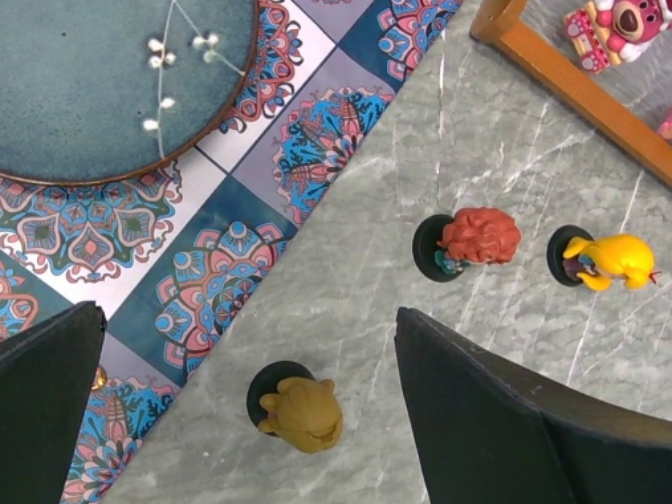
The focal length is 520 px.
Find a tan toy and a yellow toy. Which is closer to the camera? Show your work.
Tan toy: at (304, 414), depth ~ 27.4 cm
Yellow toy: at (615, 257), depth ~ 34.1 cm
Compare the depths: 27.4 < 34.1
Closer to the camera: tan toy
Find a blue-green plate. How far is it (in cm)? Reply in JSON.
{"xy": [45, 40], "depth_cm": 28.1}
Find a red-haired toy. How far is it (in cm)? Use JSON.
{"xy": [479, 238], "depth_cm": 31.0}
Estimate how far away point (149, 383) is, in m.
0.30
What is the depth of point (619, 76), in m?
0.41
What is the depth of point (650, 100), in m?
0.42
